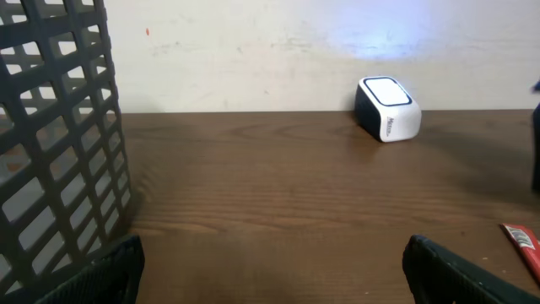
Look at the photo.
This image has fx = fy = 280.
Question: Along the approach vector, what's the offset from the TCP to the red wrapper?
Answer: 6.7 inches

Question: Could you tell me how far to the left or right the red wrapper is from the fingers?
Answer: Right by 11.5 inches

